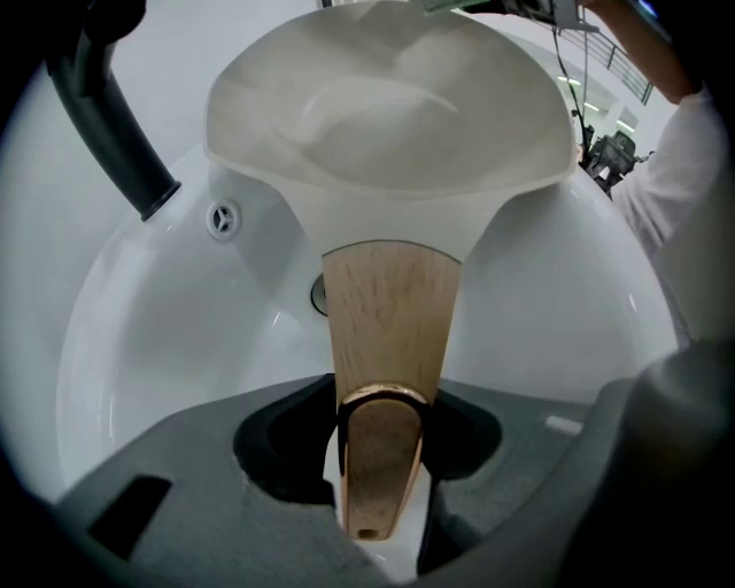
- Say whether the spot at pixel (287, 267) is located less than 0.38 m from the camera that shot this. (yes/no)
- Yes
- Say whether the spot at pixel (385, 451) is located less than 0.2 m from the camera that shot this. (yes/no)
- Yes
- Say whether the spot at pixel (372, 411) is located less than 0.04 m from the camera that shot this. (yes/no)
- No
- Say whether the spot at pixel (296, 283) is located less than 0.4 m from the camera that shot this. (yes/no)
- Yes
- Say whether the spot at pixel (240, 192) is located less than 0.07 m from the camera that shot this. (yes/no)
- No
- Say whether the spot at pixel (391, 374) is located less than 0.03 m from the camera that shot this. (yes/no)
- No
